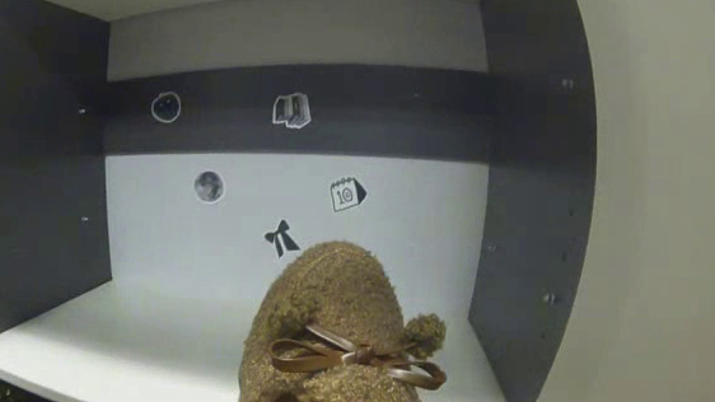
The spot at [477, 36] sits 43.7 cm from the camera.
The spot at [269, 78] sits 45.8 cm from the camera.
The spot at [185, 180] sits 47.7 cm from the camera.
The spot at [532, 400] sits 23.8 cm from the camera.
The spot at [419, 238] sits 47.1 cm from the camera.
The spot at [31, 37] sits 30.6 cm from the camera.
